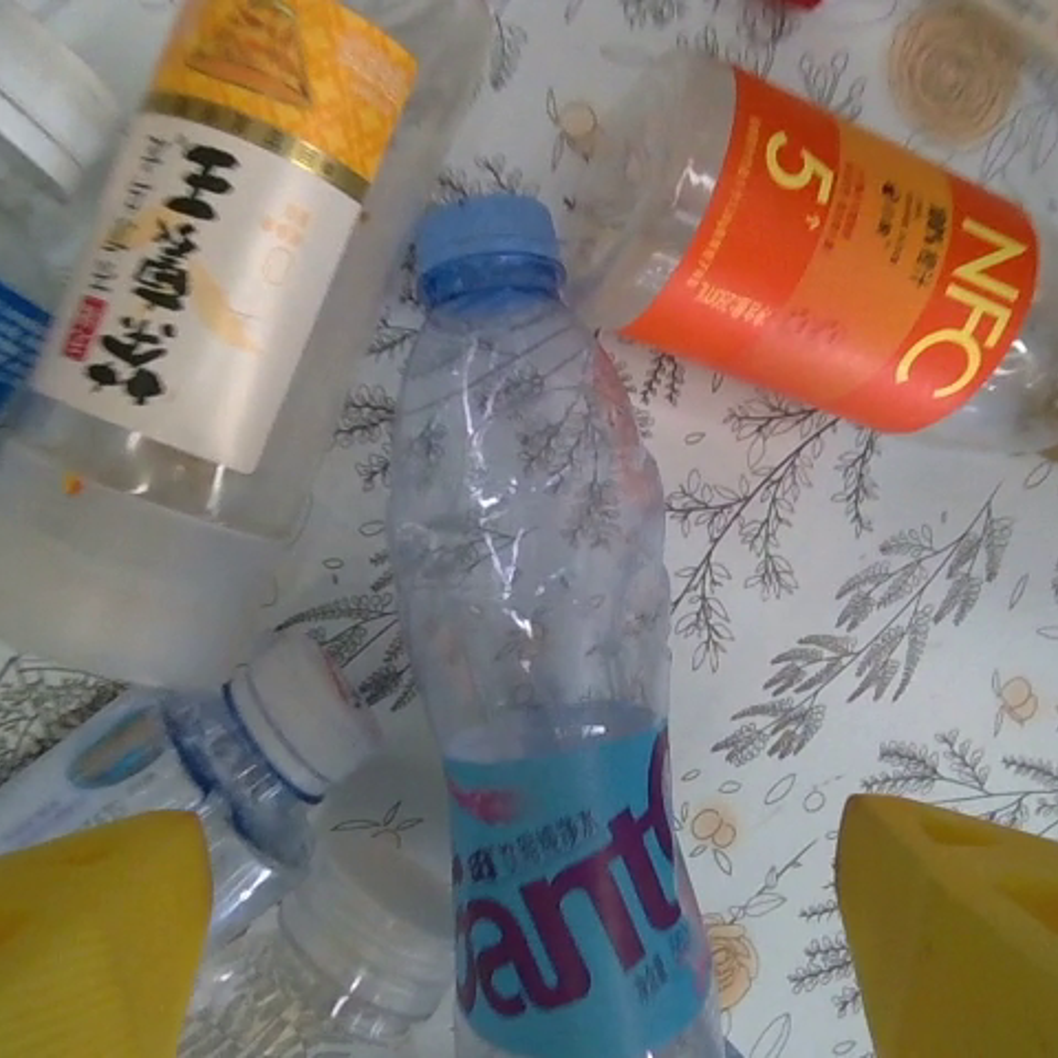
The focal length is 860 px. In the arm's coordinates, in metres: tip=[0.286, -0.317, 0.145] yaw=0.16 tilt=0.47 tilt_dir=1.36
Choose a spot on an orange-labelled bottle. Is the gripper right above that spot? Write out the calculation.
Orange-labelled bottle: pixel (869, 265)
Going straight down, the gripper lands at: (464, 739)
Gap right in the image ~ 0.082 m
Gap up in the image ~ 0.084 m
Image right, in the arm's axes = (cos(yaw), sin(yaw)) = (cos(0.16), sin(0.16)) = (0.987, 0.159)
Image up, in the arm's axes = (-sin(yaw), cos(yaw)) = (-0.159, 0.987)
Move = gap right * image right + gap up * image up = 0.082 * (0.987, 0.159) + 0.084 * (-0.159, 0.987) = (0.068, 0.096) m
Target = tip + move = (0.286, -0.317) + (0.068, 0.096) = (0.354, -0.221) m
Length of the move = sqrt(0.068**2 + 0.096**2) = 0.118 m
Lined up (within 0.02 m)? 0.118 >= 0.02, so no
